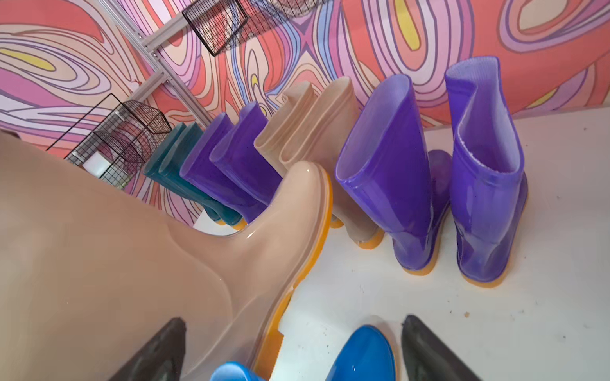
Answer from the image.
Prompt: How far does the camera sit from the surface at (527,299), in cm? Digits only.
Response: 37.4

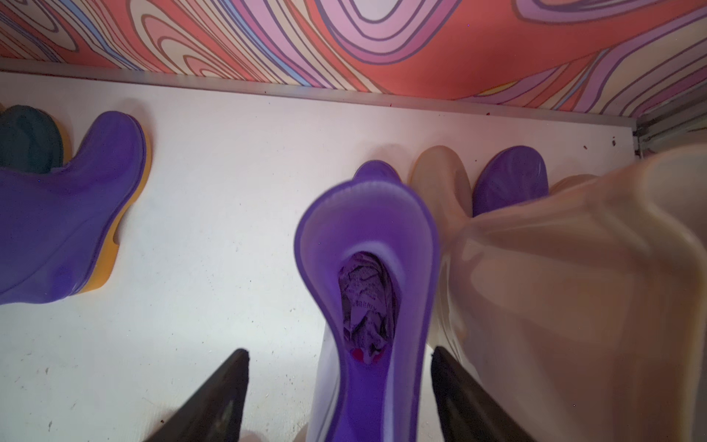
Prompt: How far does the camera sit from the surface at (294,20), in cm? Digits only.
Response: 31.9

